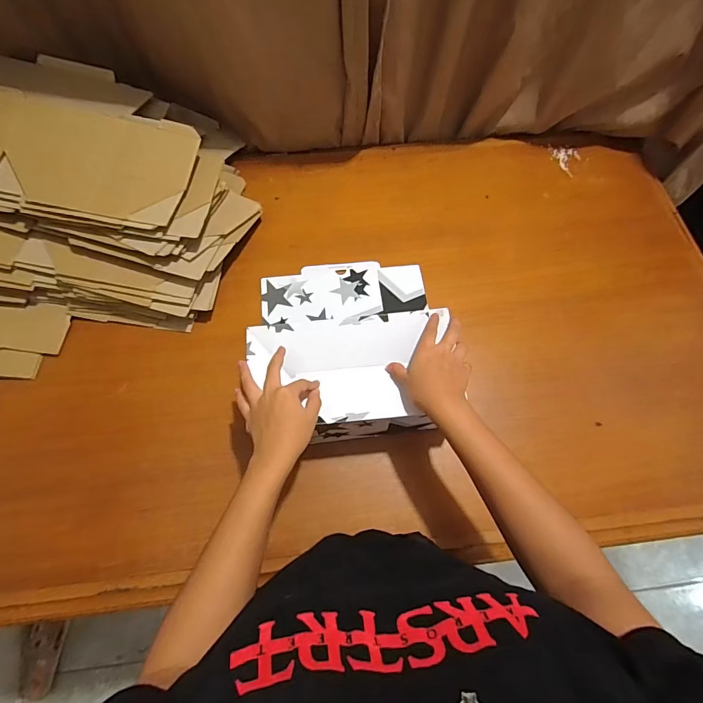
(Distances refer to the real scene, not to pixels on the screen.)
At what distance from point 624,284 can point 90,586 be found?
36.11 inches

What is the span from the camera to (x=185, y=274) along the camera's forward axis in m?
0.619

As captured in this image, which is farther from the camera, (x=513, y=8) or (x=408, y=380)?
(x=513, y=8)

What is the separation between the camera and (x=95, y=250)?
608mm

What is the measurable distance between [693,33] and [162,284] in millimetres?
924

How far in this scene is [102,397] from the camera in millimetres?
607

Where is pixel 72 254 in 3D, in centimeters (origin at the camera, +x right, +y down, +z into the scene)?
(-42.9, -14.9, 61.0)

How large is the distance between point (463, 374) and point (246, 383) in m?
0.265

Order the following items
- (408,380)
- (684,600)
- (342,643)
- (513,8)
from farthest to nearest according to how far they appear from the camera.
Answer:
1. (684,600)
2. (513,8)
3. (408,380)
4. (342,643)

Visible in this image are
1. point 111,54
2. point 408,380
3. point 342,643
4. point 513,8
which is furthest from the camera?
point 111,54

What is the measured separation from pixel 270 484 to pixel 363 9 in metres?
0.638

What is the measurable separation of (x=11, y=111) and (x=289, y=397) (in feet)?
2.029

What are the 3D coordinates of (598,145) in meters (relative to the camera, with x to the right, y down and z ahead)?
(0.505, -0.422, 0.813)

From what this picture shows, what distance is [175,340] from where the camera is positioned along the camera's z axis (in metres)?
0.640

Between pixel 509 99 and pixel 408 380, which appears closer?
pixel 408 380

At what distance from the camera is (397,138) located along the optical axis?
81.9 cm

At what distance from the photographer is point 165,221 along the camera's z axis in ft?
1.916

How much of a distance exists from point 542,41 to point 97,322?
87.5 cm

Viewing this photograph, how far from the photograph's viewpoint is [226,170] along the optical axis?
0.761 metres

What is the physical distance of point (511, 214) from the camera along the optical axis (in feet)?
2.483

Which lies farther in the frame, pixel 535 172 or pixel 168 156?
pixel 535 172

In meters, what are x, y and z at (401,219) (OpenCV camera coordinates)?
(0.095, -0.250, 0.753)

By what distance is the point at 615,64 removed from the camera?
658 mm
